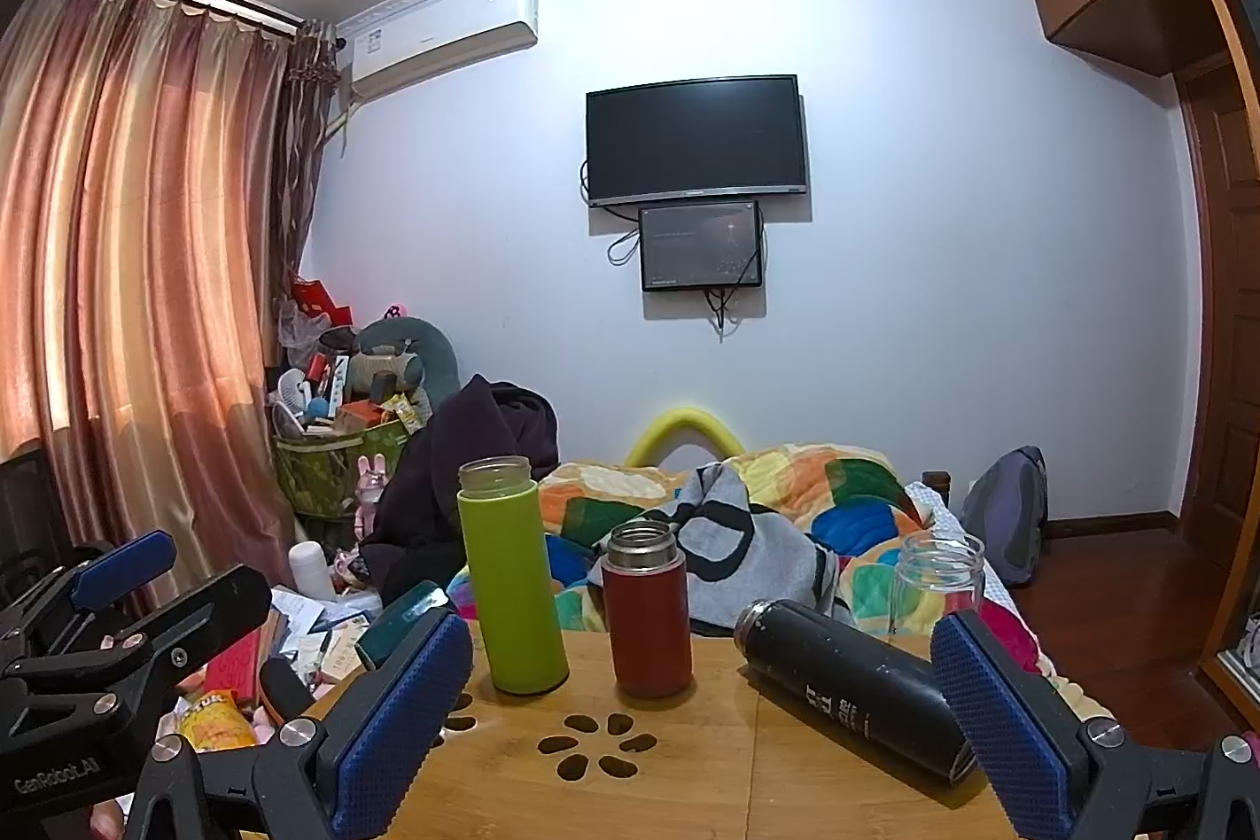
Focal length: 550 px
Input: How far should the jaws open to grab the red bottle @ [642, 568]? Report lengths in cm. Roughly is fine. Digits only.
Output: 6
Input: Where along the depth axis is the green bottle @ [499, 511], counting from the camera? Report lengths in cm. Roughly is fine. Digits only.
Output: 36
